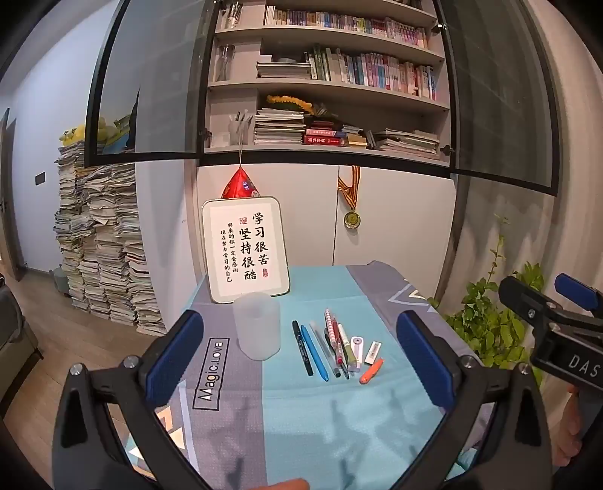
depth of the point at (x=380, y=322) = 45.4 cm
viewer distance to the point at (x=254, y=346) = 33.8 cm
the point at (x=366, y=424) camera depth = 23.1 cm
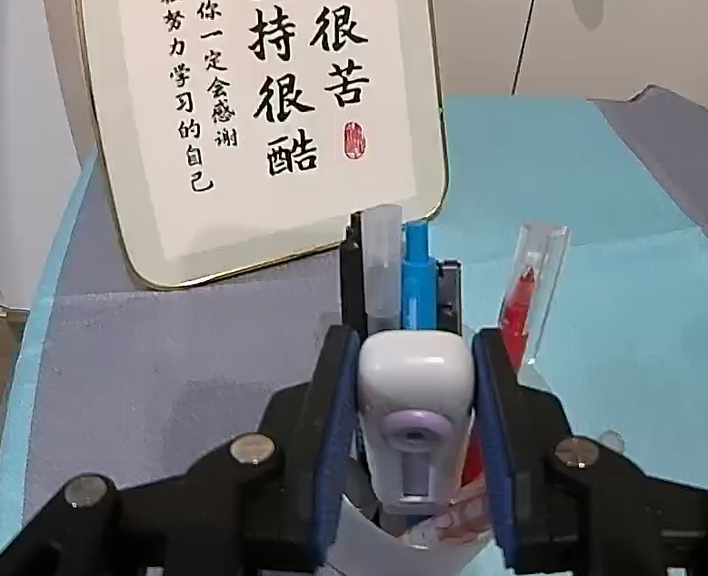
depth of the point at (x=145, y=461) = 22.7 cm
viewer distance to the point at (x=194, y=200) = 27.9 cm
the point at (x=199, y=298) camera depth = 29.1 cm
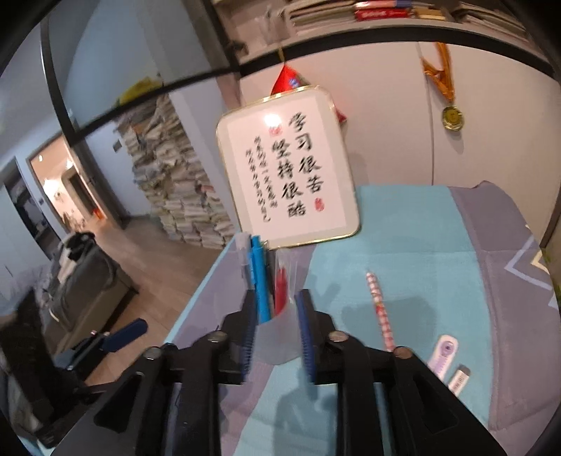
depth of the point at (x=230, y=320) = 8.9 cm
viewer distance to the point at (x=451, y=172) = 43.3 cm
the point at (x=350, y=116) camera depth = 47.5 cm
